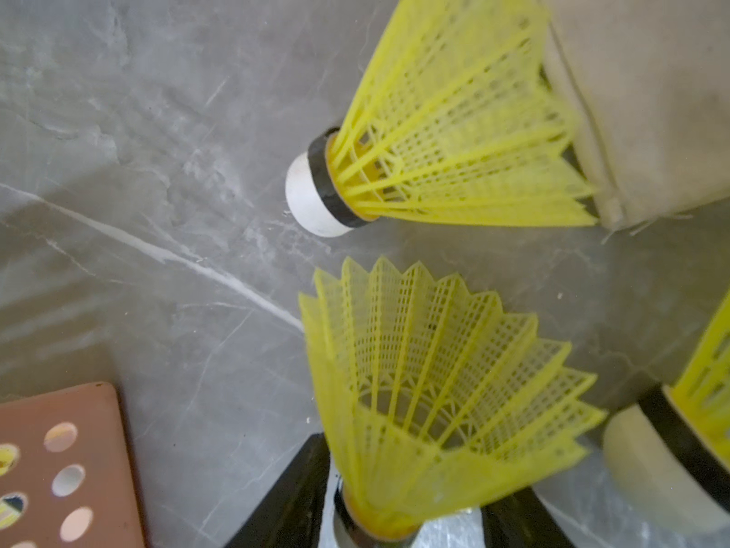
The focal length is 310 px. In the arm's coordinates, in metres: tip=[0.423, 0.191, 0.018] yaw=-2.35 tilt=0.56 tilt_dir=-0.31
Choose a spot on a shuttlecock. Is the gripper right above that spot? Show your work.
Shuttlecock: pixel (715, 448)
Spot straight below the gripper: (397, 452)
Offset right in the picture ≈ 0.072 m
Offset up in the picture ≈ 0.017 m
Picture right, in the arm's axes = (cos(yaw), sin(yaw)) = (cos(-2.35), sin(-2.35)) = (-0.703, -0.711)
Picture up, in the arm's axes = (-sin(yaw), cos(yaw)) = (0.711, -0.703)
Move = offset right × picture right + offset up × picture up = 0.072 × (-0.703, -0.711) + 0.017 × (0.711, -0.703) = (-0.039, -0.063) m
Target = tip + move = (0.423, 0.191) + (-0.039, -0.063) = (0.384, 0.128) m
Length of the move = √((-0.039)² + (-0.063)²) = 0.074 m
Lined up (within 0.02 m)? 0.074 ≥ 0.02, so no
